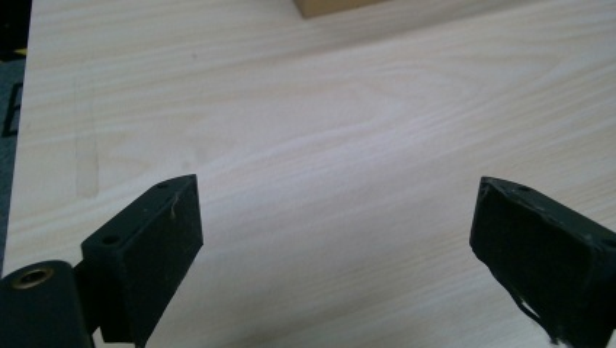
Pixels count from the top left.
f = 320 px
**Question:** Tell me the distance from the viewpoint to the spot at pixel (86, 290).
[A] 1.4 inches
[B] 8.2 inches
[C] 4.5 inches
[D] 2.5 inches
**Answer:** D

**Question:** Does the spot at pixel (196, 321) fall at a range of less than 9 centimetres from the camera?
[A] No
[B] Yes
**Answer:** A

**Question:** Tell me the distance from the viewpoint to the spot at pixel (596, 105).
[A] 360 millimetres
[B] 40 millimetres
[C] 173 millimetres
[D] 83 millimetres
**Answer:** C

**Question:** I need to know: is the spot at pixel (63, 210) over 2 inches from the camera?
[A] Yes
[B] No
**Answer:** A

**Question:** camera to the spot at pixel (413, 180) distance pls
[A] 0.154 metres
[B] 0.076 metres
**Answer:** A

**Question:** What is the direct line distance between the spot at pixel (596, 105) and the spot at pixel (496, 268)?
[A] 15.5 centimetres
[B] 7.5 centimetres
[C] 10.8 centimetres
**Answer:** A

